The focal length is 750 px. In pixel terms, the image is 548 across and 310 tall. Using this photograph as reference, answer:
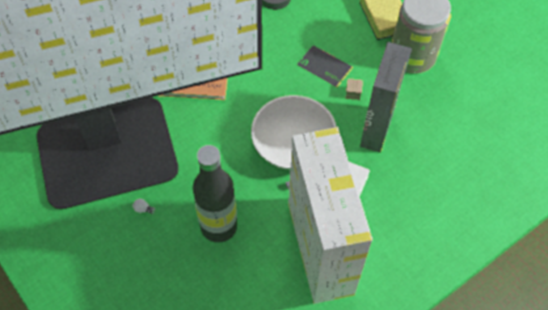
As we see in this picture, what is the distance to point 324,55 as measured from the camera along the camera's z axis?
4.412 feet

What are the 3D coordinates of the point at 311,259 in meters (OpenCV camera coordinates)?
(0.053, 0.149, 1.058)

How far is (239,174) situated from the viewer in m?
1.227

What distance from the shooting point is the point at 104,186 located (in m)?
1.204

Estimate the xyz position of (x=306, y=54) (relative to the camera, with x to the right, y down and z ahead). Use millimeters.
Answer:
(57, -181, 1346)

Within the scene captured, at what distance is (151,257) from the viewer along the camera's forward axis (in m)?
1.155

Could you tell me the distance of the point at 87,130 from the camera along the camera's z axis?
1181mm

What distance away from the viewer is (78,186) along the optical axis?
1.203m

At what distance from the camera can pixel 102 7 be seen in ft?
3.094

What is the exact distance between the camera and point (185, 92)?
129.2cm

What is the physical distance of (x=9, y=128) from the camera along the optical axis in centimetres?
110.0
